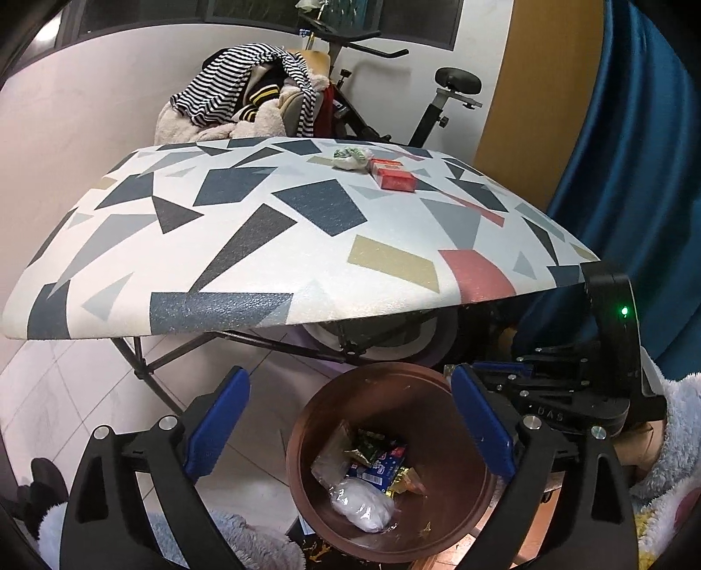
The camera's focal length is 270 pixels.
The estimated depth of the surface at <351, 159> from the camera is 41.3 cm.
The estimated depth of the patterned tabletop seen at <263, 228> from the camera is 26.2 cm.
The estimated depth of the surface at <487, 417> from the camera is 7.7 cm.
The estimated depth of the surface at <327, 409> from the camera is 33.1 cm.
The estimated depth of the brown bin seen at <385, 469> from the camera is 40.1 cm.
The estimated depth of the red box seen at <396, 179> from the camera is 37.8 cm.
